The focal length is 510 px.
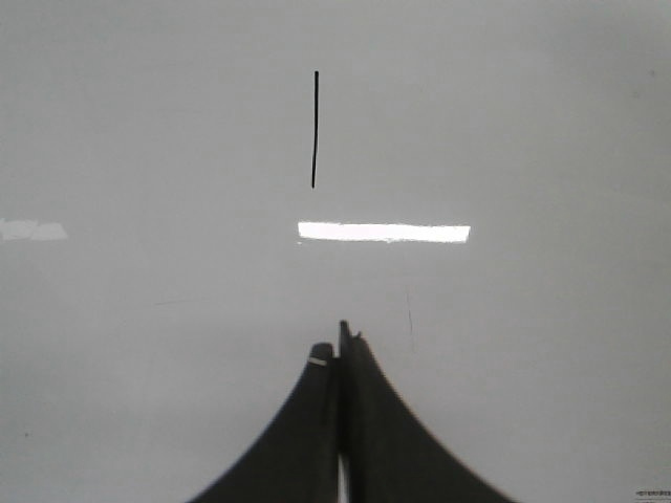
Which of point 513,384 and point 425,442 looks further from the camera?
point 513,384

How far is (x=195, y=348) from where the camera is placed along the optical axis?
0.36 meters

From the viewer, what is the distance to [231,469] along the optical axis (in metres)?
0.07

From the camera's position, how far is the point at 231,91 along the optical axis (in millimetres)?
376

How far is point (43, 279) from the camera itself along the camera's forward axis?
36.8 cm

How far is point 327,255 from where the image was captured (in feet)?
1.20

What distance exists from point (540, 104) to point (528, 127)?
19 millimetres

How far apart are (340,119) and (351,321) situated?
5.68 inches

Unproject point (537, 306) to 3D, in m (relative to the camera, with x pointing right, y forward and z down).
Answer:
(0.142, 0.360, 0.047)

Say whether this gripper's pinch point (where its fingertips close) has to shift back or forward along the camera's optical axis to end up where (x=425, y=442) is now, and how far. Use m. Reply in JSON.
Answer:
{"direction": "back", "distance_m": 0.042}

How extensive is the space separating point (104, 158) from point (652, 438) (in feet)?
1.40

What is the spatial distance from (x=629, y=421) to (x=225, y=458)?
0.906 feet

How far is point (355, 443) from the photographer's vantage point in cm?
7.8

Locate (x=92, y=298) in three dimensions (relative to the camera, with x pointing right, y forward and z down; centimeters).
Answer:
(-16.9, 36.7, 4.1)

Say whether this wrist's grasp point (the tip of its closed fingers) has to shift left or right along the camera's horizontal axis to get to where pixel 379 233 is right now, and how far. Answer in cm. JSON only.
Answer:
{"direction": "right", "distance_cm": 3.0}

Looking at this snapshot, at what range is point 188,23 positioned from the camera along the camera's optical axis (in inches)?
14.96

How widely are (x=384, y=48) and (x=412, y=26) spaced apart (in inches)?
1.03

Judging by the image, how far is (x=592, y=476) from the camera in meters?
0.35

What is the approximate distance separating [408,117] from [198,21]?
0.17 meters

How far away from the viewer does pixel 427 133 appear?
37.1 cm

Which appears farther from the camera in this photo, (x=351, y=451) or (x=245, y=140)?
(x=245, y=140)

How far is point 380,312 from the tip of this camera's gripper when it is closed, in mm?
248

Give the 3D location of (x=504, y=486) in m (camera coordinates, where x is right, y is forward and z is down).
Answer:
(0.117, 0.352, 0.167)

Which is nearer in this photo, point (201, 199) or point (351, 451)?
point (351, 451)

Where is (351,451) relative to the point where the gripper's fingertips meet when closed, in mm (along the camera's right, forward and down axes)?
(0, -35, 1)
